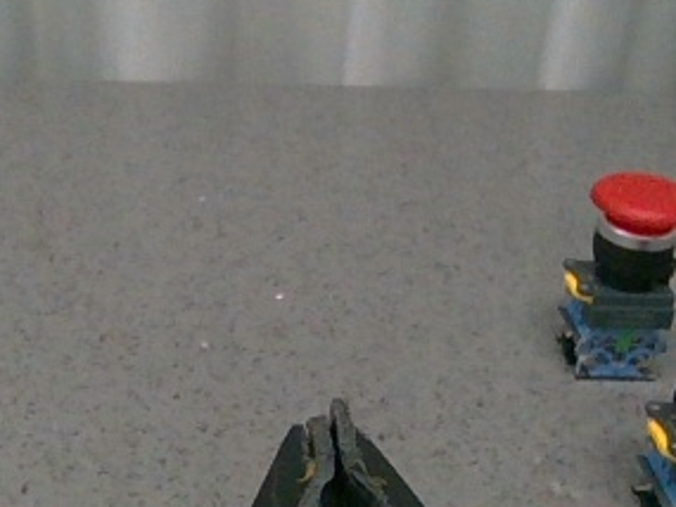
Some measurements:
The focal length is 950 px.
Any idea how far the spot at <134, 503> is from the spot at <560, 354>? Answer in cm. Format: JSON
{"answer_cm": 18.8}

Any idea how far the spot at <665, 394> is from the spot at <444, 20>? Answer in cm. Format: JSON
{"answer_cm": 37.5}

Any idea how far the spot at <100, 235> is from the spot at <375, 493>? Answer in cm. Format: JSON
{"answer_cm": 39.8}

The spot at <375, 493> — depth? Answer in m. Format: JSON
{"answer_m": 0.085}

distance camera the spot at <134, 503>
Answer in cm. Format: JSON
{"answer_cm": 30.4}

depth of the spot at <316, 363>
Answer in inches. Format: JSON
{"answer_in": 15.0}

